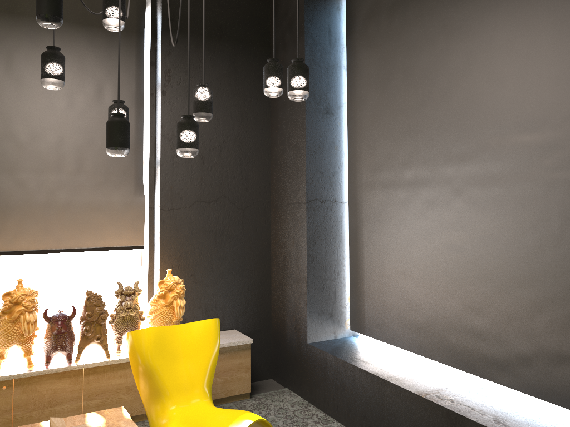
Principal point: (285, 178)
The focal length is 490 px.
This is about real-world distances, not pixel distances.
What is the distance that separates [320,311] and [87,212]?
2217mm

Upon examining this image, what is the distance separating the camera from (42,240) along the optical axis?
4117 millimetres

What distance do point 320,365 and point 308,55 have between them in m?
2.67

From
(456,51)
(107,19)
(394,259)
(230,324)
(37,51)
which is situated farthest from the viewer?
(107,19)

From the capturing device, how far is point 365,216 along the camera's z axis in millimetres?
4267

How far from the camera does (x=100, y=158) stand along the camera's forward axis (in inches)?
172

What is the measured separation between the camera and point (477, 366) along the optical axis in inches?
126

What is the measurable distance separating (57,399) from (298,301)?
202 cm

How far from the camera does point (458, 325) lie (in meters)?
3.34

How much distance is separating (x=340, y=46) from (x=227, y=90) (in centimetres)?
115

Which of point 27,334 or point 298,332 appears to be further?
point 298,332

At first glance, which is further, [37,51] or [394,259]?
[37,51]

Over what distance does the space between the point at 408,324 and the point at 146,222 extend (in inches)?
98.7

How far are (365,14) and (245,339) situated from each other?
119 inches

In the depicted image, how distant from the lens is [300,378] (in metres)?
4.34

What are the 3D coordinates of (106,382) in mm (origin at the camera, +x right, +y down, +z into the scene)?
(-1352, 1546, 3721)

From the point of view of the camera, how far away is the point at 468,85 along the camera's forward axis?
3319 mm

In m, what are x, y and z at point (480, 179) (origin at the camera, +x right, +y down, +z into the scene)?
(1.28, 0.01, 3.21)

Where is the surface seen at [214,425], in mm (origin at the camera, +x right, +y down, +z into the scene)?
(-425, 1495, 2973)

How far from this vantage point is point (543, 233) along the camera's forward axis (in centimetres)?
282

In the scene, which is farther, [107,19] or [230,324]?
[107,19]

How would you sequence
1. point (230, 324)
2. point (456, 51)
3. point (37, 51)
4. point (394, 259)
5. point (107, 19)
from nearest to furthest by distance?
point (456, 51) < point (394, 259) < point (37, 51) < point (230, 324) < point (107, 19)

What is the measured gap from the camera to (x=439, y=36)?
3557mm
